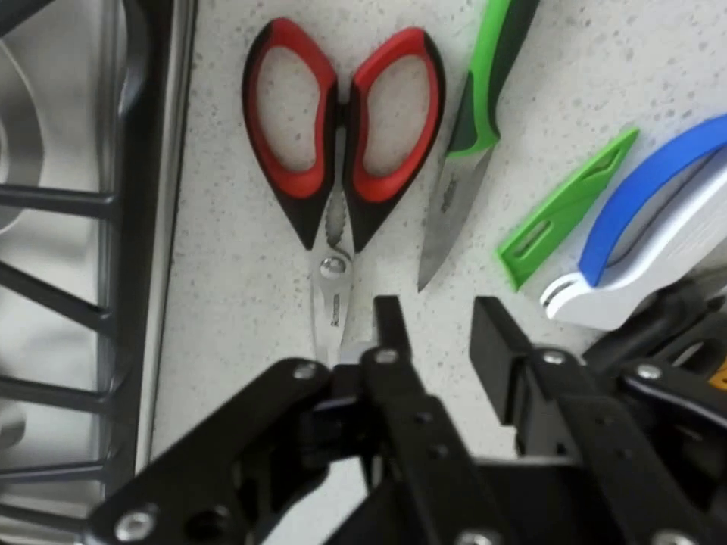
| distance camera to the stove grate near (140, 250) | 10.0 in |
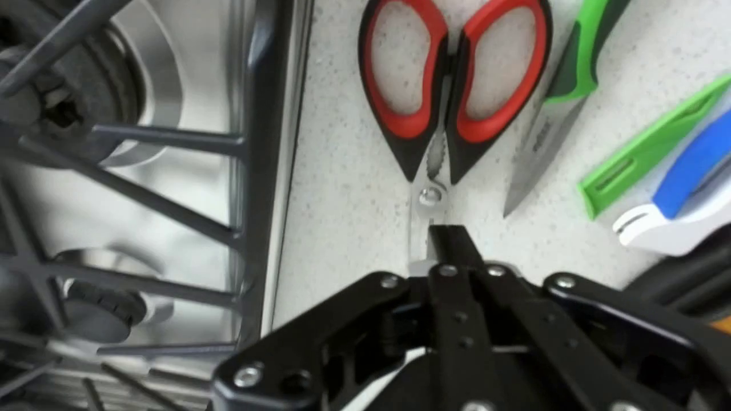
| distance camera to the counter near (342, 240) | 11.9 in |
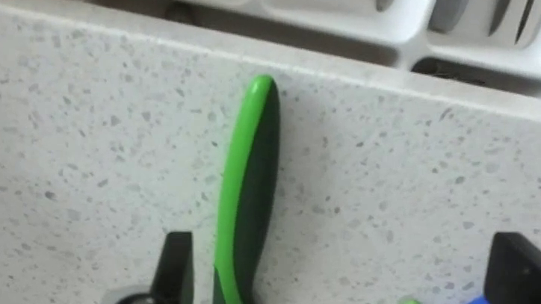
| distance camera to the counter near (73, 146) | 8.1 in |
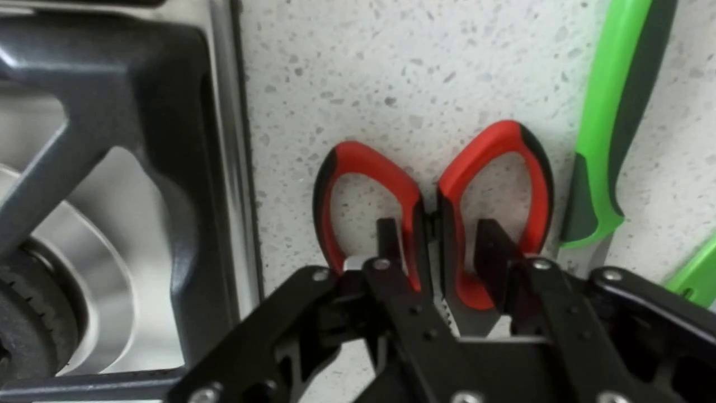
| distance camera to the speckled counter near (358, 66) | 5.6 in |
